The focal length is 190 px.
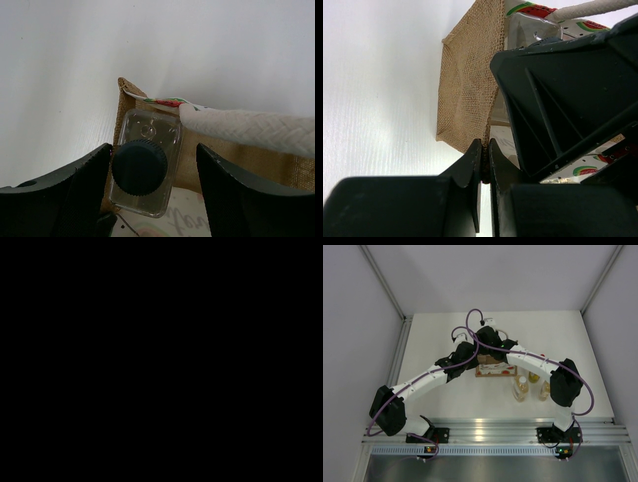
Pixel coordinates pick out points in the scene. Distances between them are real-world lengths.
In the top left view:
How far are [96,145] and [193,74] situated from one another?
19.1 centimetres

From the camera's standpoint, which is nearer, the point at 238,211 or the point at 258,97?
the point at 238,211

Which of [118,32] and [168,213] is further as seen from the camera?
[118,32]

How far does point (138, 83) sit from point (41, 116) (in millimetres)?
180

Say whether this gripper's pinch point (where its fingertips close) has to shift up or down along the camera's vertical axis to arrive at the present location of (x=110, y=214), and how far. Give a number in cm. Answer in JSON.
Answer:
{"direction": "down", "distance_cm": 5.6}

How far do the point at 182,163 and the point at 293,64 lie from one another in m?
0.214

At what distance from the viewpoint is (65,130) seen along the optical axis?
1.063 ft

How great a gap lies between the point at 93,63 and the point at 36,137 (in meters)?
0.162

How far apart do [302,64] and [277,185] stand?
272 millimetres

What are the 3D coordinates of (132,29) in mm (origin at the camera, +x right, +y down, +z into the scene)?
(-41, -147, 314)

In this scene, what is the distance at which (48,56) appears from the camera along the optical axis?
0.337 meters

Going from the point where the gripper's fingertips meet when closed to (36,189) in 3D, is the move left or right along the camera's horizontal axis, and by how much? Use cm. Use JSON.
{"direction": "left", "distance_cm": 3.7}

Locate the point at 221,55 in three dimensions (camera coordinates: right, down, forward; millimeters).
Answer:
(96, -98, 289)

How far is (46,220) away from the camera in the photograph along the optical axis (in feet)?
0.202

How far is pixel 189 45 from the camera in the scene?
0.977ft

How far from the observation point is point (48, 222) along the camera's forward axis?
0.208 feet

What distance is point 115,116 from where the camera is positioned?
12.24 inches

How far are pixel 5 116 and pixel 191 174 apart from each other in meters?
0.343

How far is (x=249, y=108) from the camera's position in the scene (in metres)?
0.279

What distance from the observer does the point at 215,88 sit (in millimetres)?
288

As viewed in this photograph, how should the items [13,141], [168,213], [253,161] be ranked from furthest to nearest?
[13,141] > [253,161] > [168,213]

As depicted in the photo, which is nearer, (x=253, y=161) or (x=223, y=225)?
(x=223, y=225)

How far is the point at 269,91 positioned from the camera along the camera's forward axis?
27.6 cm

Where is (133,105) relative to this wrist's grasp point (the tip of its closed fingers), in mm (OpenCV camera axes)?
(-15, -31, 3)

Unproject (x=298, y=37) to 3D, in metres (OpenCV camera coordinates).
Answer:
(0.202, -0.118, 0.273)

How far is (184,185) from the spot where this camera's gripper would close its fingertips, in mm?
156

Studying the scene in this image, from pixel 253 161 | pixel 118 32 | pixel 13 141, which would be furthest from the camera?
pixel 13 141
